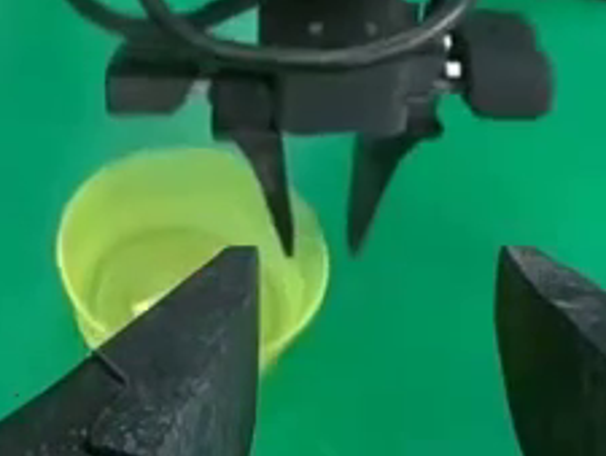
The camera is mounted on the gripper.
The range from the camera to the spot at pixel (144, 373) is 7.4cm.
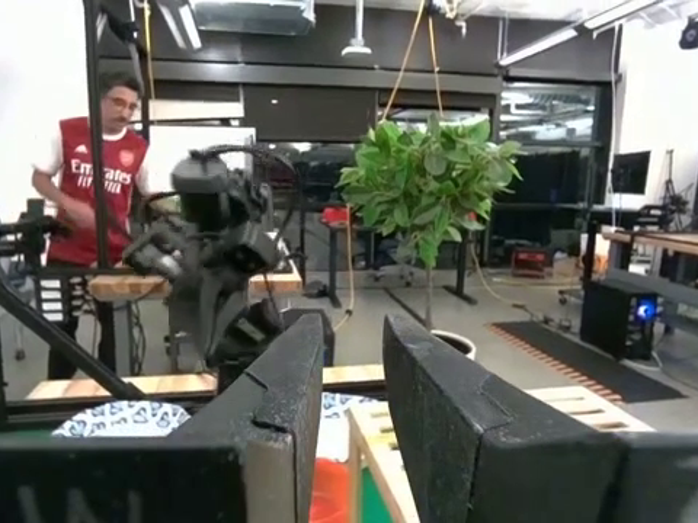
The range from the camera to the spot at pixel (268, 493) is 3.8cm.
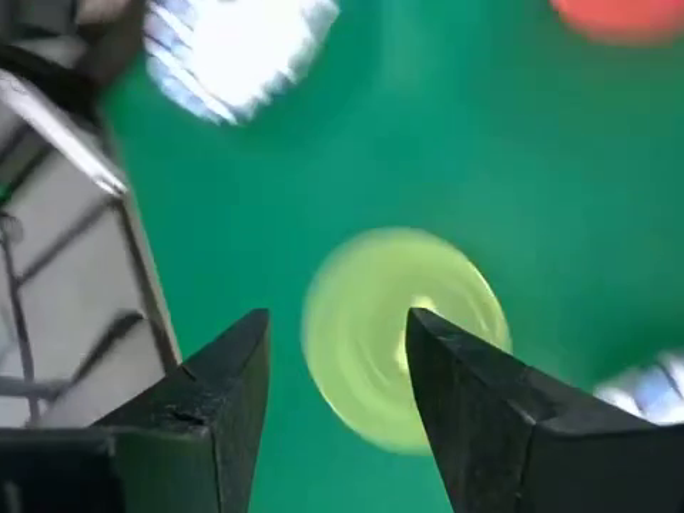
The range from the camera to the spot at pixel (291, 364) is 37.0cm.
